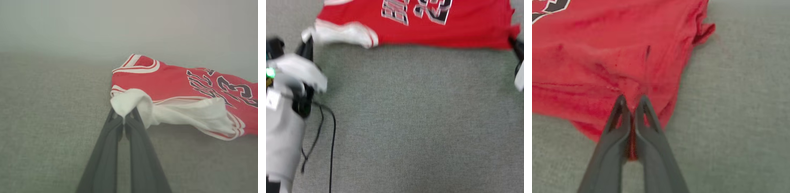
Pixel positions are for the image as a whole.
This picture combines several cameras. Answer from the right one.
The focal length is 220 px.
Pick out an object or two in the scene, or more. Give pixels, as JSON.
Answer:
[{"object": "red cloth", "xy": [548, 51]}]

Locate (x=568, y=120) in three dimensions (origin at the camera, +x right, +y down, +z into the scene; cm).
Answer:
(-6.9, 1.7, 15.1)

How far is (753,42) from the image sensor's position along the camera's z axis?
0.210 m

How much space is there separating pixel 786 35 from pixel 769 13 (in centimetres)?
3.2

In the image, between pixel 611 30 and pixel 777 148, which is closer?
pixel 777 148

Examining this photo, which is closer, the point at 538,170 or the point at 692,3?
the point at 538,170

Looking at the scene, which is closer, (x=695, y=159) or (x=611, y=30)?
(x=695, y=159)

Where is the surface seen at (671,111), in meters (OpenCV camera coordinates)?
(0.007, 0.010, 0.161)

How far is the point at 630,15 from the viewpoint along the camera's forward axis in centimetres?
20.2

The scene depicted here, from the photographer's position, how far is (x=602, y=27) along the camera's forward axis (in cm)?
19.4

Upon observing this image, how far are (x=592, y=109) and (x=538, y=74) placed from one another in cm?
4.8

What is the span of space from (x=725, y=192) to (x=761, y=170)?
2.9 cm

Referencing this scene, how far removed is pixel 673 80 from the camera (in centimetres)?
16.7

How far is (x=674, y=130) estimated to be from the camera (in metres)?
0.156

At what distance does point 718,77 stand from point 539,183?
15.5 centimetres

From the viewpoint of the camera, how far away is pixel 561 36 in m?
0.184

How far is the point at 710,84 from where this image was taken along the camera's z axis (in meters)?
0.180

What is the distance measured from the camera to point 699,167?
0.475 feet
